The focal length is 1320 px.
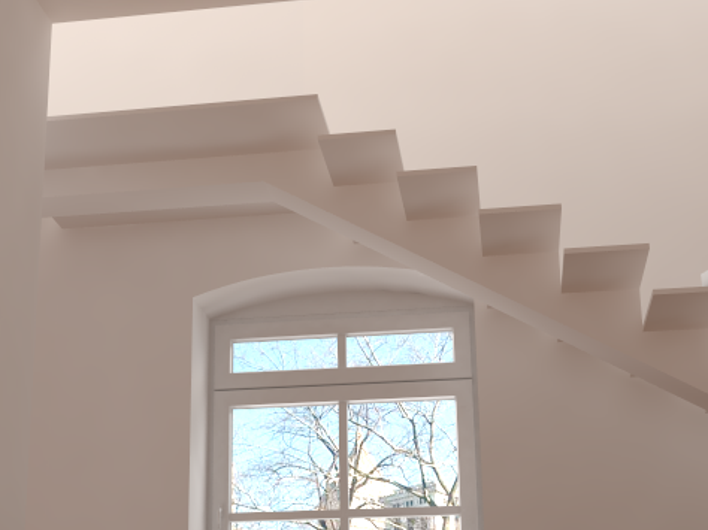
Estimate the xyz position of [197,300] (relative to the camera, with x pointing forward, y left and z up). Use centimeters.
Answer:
(623, 74, -17)

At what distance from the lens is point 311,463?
7.98 m

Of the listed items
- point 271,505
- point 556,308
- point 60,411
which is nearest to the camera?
point 556,308

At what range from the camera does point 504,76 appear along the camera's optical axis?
6362 mm

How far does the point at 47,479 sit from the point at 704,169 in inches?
130

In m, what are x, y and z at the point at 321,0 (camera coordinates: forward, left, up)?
(6.63, 0.16, 1.30)

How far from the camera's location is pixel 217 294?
246 inches

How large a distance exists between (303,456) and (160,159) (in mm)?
2891

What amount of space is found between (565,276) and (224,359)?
199cm

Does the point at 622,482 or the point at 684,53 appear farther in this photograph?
the point at 684,53

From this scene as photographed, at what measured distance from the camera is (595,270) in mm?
5025

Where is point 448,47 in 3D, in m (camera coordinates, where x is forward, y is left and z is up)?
(6.45, -0.45, 1.04)

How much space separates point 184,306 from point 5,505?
1853 millimetres

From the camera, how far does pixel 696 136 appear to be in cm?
614

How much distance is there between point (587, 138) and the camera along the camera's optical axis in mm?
6202

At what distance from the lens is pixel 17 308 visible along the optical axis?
186 inches

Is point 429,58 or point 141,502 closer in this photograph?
point 141,502

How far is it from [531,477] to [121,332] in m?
2.00

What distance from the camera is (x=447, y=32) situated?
21.3ft

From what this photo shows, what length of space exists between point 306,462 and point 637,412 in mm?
2760

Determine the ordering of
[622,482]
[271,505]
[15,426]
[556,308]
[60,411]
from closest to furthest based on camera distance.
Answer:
[15,426] < [556,308] < [622,482] < [60,411] < [271,505]

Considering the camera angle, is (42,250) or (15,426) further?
(42,250)

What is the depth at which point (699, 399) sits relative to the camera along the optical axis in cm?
518
